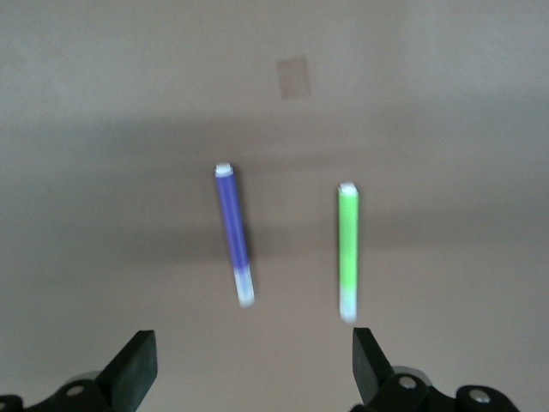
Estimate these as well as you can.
Q: Suppose the purple pen at 233,233 is centered in the frame; which way should the camera turn to center the green pen at 347,249 instead, left or right?
A: right
B: left
A: A
Q: To pan the camera from the purple pen at 233,233 toward the green pen at 347,249, which way should it not turn, left or right?
A: right
B: left
A: B
